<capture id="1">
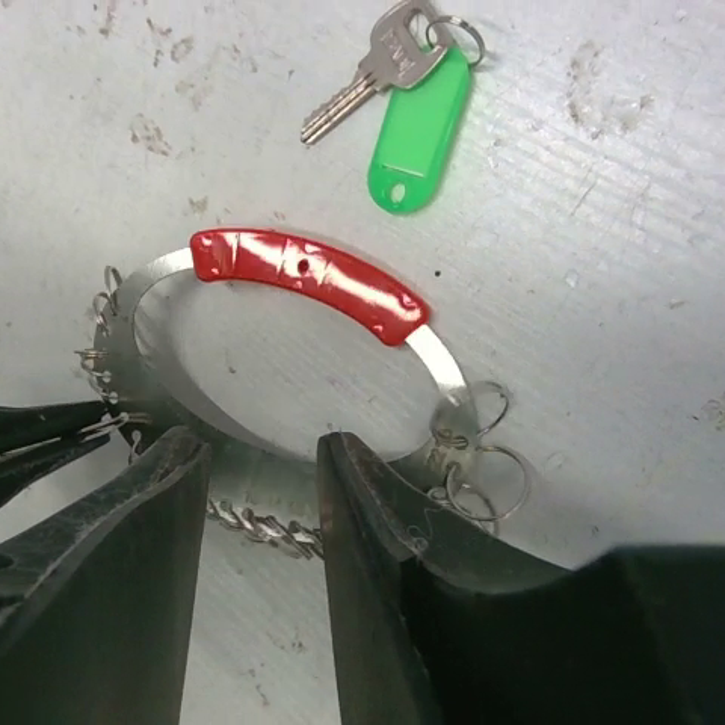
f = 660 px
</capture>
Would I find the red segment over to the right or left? left
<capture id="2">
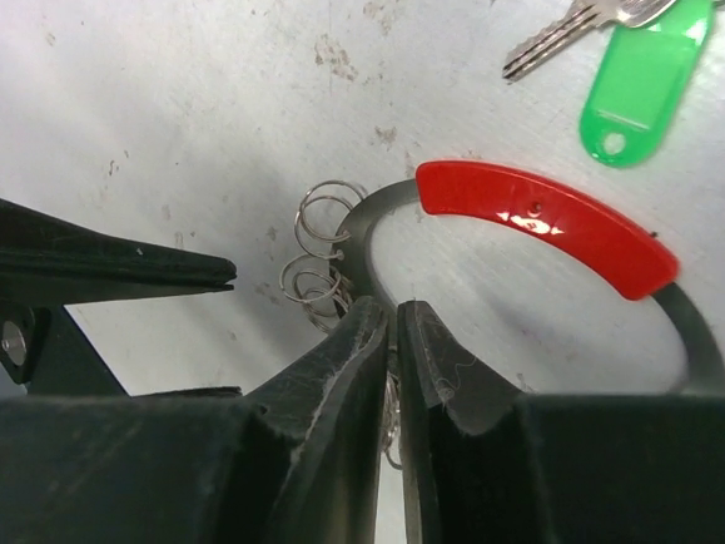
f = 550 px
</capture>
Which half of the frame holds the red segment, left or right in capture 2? right
